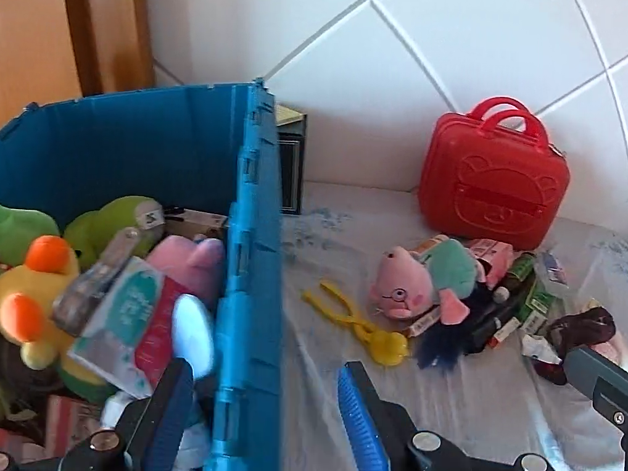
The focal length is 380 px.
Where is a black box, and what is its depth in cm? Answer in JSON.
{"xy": [291, 162], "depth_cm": 64.3}
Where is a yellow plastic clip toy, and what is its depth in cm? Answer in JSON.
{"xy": [358, 324], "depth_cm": 53.8}
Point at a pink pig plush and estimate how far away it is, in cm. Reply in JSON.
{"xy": [422, 279], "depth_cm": 47.7}
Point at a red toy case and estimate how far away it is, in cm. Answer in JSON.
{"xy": [495, 176], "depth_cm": 53.8}
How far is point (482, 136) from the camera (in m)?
0.52
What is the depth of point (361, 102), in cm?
67.2
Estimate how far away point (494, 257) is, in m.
0.54
